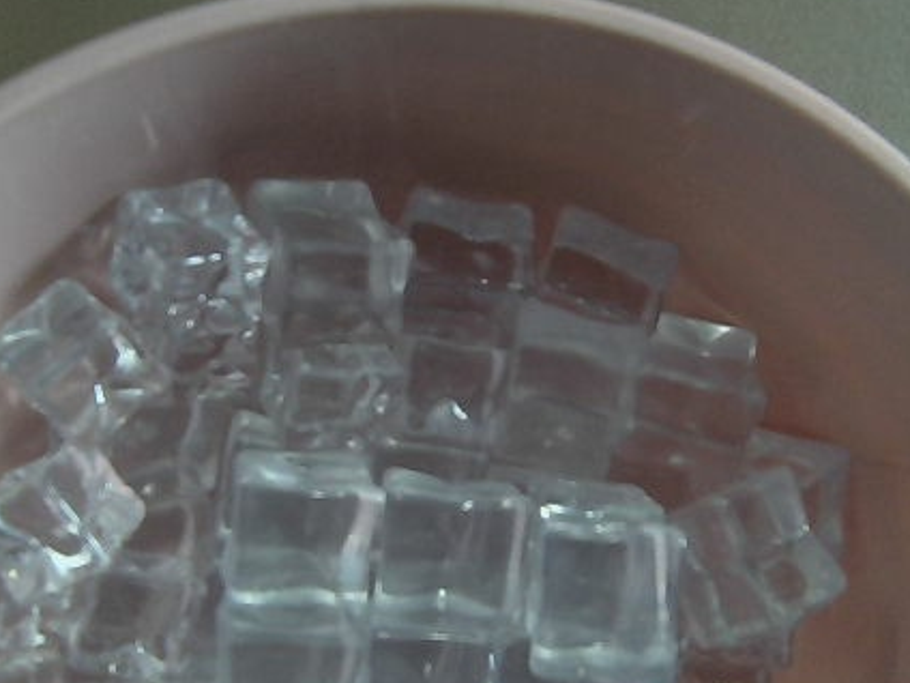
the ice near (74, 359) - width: 22 mm
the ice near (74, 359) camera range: 158 mm
